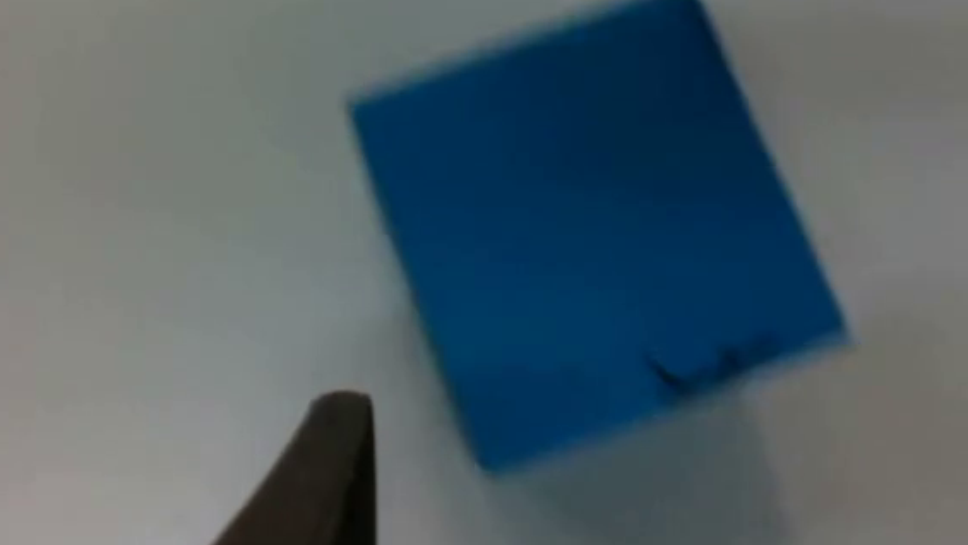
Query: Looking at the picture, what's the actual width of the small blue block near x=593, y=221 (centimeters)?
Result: About 4.7 cm.
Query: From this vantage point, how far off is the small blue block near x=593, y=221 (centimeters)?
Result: About 12.7 cm.
